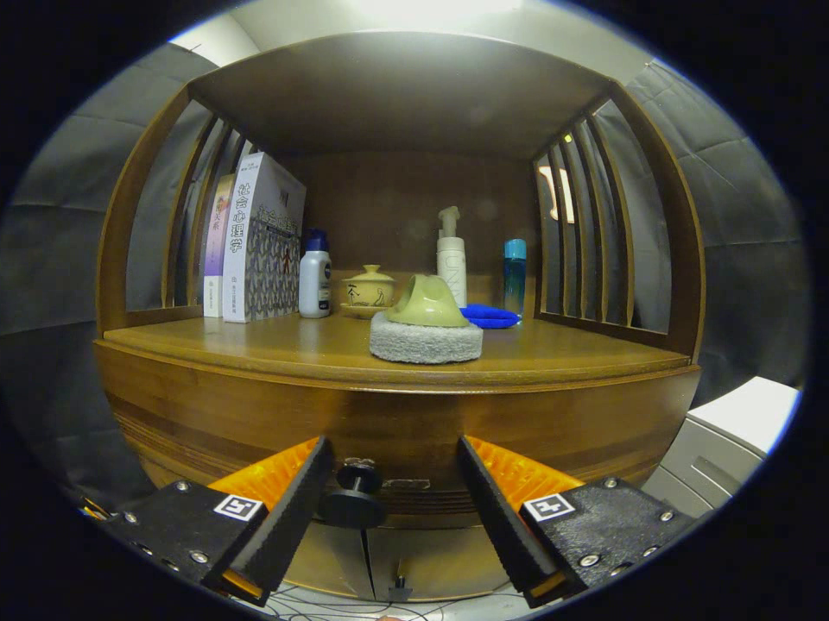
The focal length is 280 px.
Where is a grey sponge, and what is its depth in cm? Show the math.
Location: (401, 341)
Opposite edges: (370, 333), (481, 349)
Apparent size = sqrt((481 - 370)^2 + (349 - 333)^2) = 112 px
Actual size: about 7.2 cm
Depth = focal length * actual size / apparent size = 280 * 7.2 / 112 = 18.0 cm
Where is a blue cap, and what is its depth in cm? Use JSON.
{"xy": [515, 244], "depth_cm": 37.7}
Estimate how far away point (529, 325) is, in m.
0.370
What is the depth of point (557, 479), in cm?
8.1
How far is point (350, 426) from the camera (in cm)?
14.0
